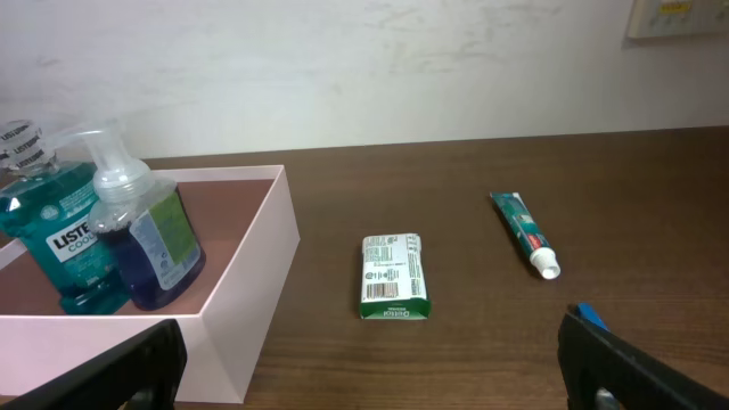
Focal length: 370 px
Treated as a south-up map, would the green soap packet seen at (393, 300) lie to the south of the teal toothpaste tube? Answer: no
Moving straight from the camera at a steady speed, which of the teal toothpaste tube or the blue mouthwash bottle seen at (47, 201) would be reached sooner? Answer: the blue mouthwash bottle
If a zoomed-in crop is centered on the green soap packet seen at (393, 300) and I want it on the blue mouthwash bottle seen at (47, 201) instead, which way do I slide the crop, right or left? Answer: left
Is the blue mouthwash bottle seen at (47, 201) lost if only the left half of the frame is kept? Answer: no
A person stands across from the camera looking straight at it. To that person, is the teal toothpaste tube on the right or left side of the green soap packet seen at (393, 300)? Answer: left
